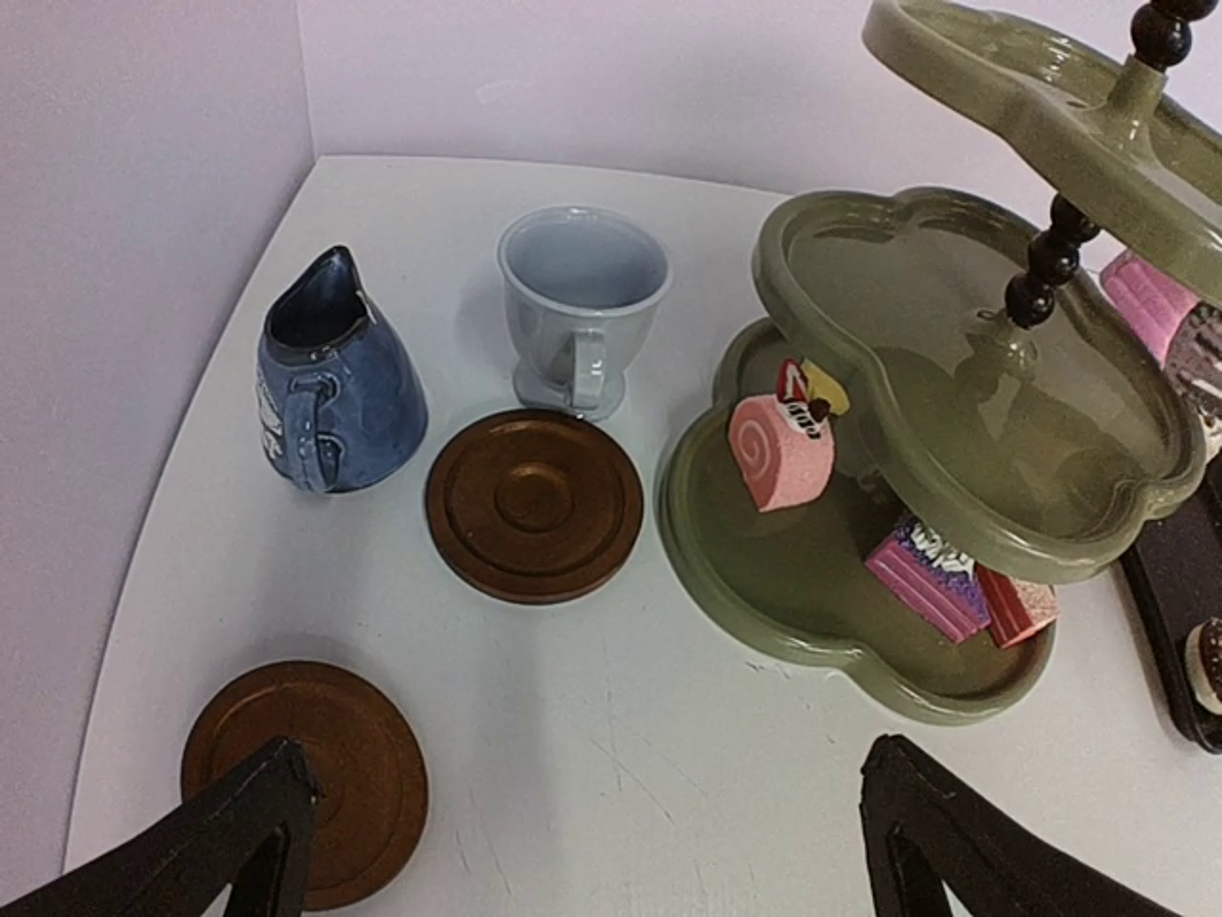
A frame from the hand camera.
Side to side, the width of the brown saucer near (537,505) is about 11cm.
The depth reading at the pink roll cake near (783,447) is 31cm.
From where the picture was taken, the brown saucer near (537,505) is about 32cm away.
